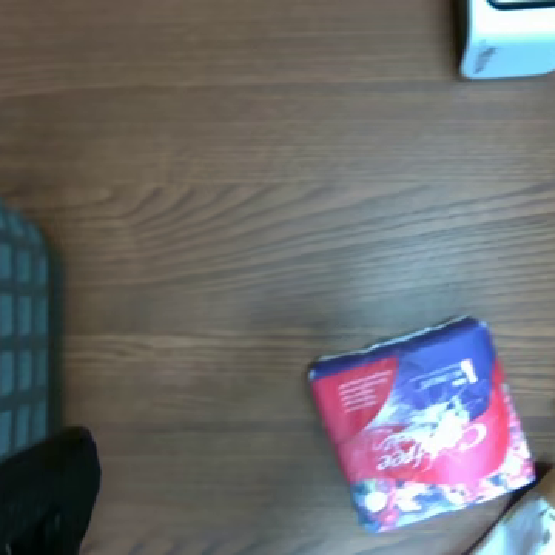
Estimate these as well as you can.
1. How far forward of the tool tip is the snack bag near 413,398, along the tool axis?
20.7 centimeters.
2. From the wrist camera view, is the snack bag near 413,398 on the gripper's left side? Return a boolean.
False
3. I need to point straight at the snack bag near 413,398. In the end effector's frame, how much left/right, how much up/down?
4.4 centimeters right; 15.7 centimeters down.
